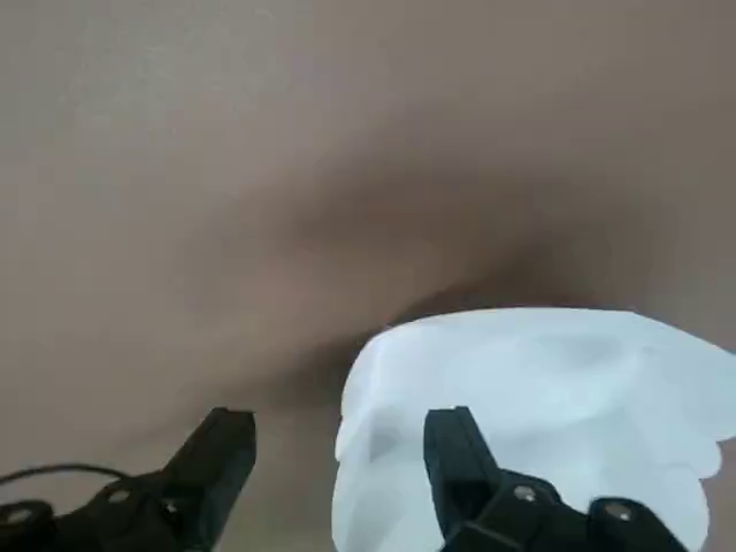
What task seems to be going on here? The gripper seems to be picking up or moving a thin sheet that looks like paper or cloth.
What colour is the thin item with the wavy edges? It is white, with a slight bluish tint.
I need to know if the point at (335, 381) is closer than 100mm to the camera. No.
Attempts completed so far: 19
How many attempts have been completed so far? 19 attempts
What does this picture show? Two dark gripper fingers are above a plain brownish surface, with a thin, pale item with wavy edges beneath one of them.
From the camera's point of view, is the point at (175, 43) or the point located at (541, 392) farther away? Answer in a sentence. Given the point located at (541, 392) and the point at (175, 43), the farther one from the lens is the point located at (541, 392).
